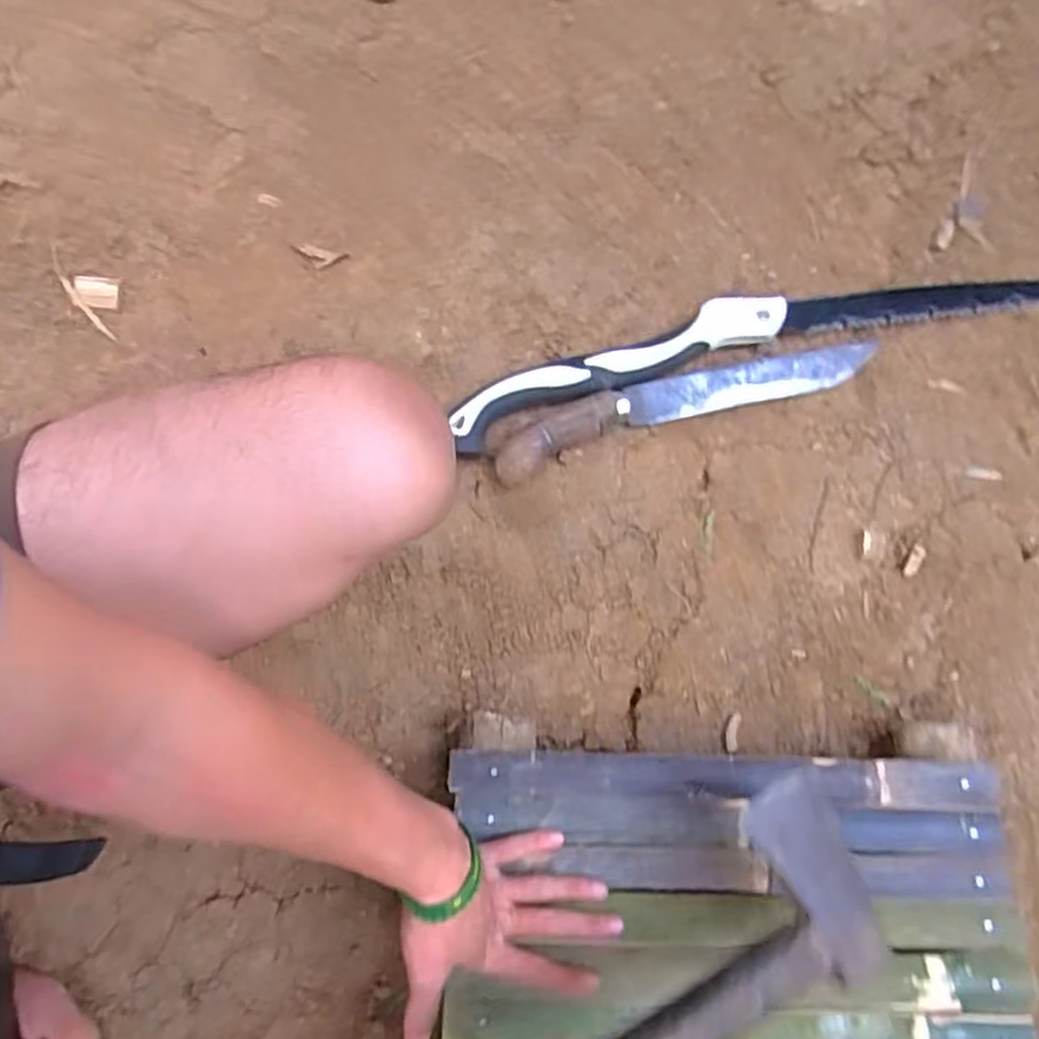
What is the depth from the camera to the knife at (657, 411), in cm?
66.2
